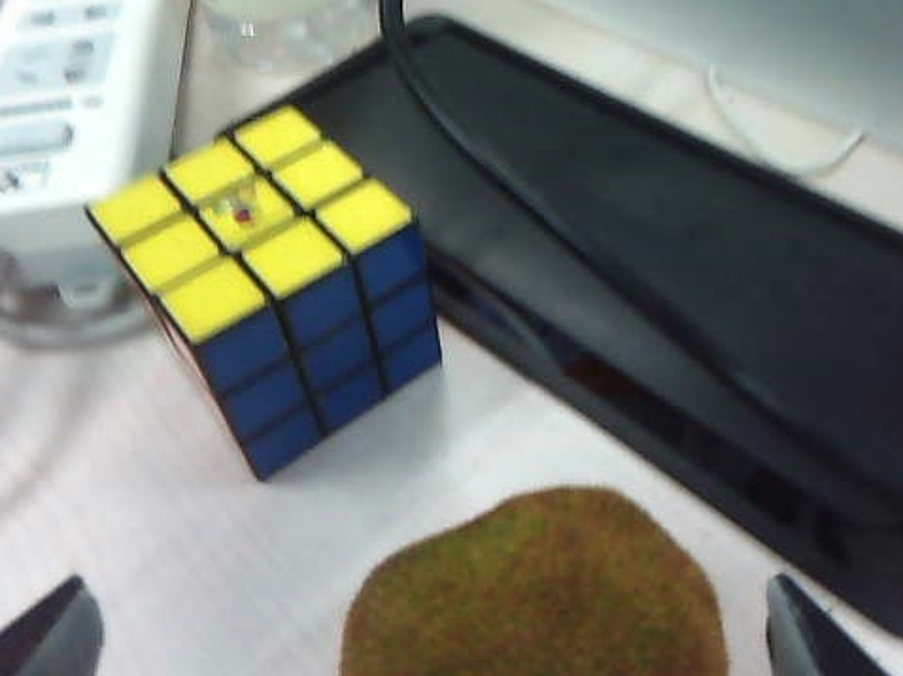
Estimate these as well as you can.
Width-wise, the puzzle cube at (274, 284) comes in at 5.7 cm.
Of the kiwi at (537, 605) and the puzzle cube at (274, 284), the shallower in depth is the kiwi.
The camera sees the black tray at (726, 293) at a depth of 24.0 cm.
